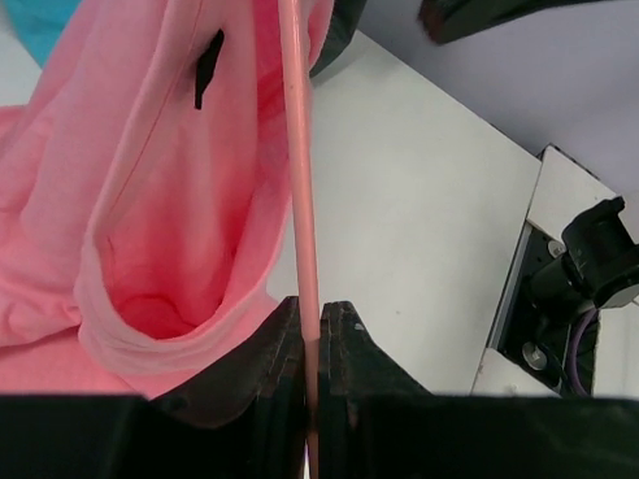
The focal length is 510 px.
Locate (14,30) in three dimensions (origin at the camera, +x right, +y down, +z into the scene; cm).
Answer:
(-28.3, -19.4, 48.0)

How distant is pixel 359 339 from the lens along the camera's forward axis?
4.16 inches

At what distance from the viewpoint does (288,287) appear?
441mm

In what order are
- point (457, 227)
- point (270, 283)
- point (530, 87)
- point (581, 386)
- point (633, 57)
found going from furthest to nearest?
point (530, 87) → point (633, 57) → point (457, 227) → point (581, 386) → point (270, 283)

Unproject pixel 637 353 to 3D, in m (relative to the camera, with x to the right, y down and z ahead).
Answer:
(0.369, 0.133, 0.570)

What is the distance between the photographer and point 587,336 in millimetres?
556

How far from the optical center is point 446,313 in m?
0.49

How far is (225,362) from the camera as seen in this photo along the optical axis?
0.09m

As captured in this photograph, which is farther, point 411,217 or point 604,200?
point 411,217

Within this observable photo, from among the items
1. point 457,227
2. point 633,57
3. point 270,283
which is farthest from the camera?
point 633,57

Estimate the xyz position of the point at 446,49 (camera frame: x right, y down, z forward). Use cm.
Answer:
(18.1, -27.1, 72.5)

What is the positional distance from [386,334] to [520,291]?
181 mm

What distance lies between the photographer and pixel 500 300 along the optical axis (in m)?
0.53

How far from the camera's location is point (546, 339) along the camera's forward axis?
1.695 feet

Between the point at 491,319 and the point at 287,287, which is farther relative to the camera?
the point at 491,319

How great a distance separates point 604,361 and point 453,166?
0.28m

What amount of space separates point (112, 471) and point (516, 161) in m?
0.72

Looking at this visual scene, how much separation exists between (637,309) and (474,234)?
24.3 cm

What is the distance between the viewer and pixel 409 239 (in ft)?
1.74

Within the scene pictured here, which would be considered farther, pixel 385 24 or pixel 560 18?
pixel 385 24

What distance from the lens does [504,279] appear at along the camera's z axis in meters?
0.55

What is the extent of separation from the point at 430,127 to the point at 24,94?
0.45m

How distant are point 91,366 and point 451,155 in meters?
0.48
